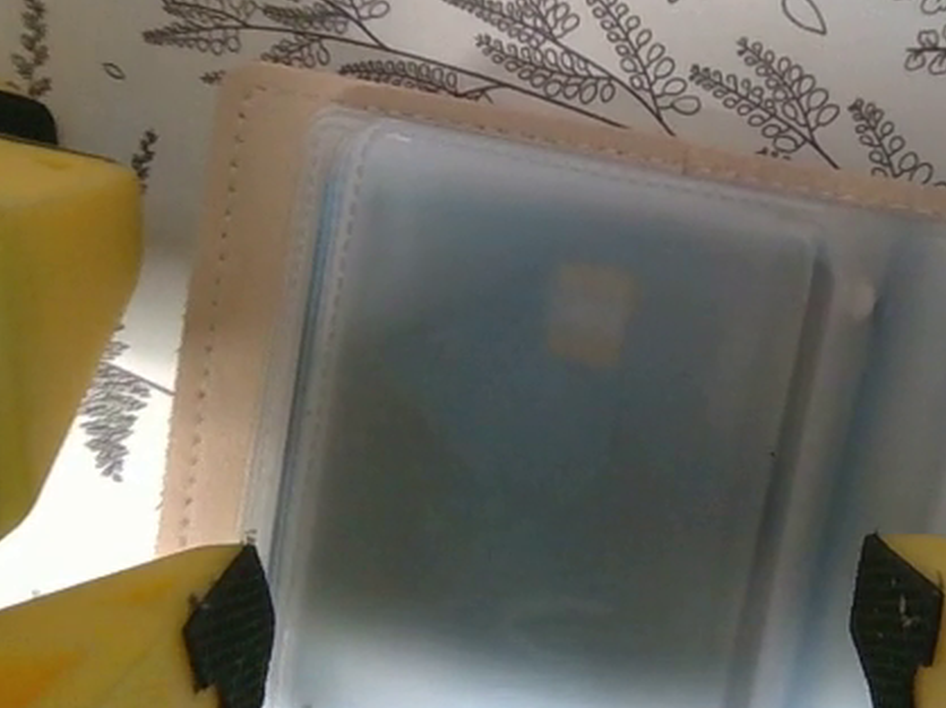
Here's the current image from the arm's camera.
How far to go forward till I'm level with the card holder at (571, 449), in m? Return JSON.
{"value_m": 0.015}
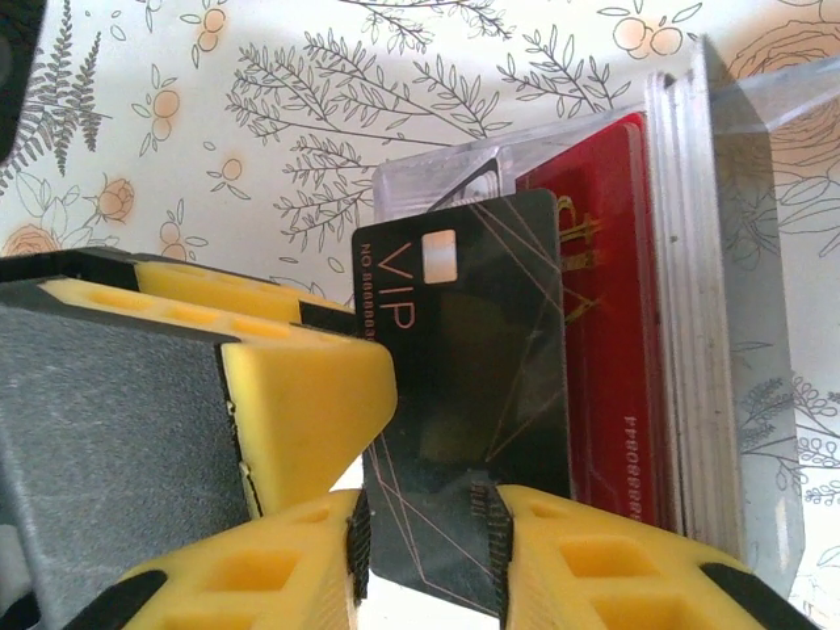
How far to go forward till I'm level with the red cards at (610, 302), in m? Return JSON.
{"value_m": 0.014}
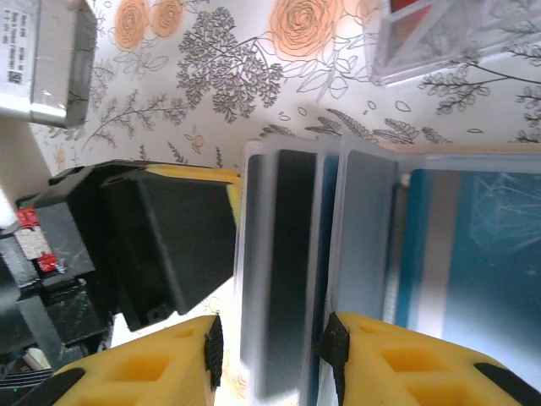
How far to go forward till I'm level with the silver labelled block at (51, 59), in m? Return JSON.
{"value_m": 0.043}
